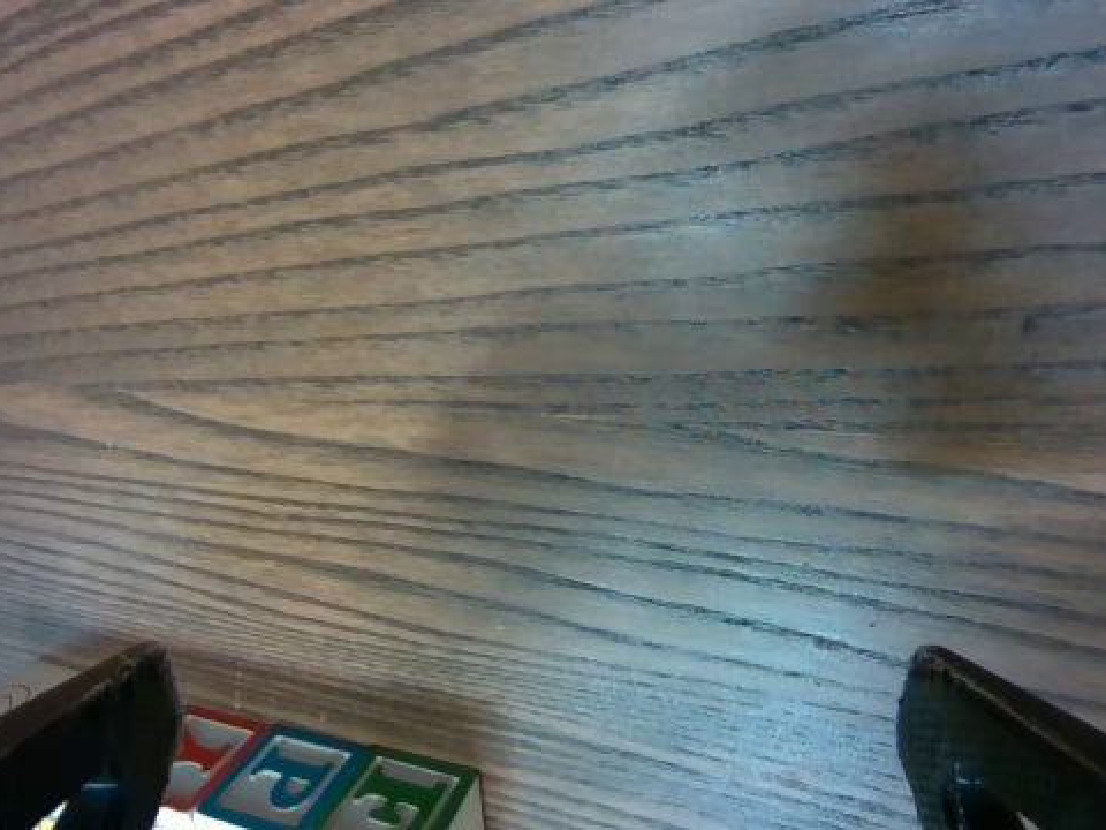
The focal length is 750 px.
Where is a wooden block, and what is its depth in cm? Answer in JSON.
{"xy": [415, 794], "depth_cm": 16.7}
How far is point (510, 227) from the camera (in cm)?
12.9
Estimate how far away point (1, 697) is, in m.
0.211
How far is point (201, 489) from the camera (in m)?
0.176
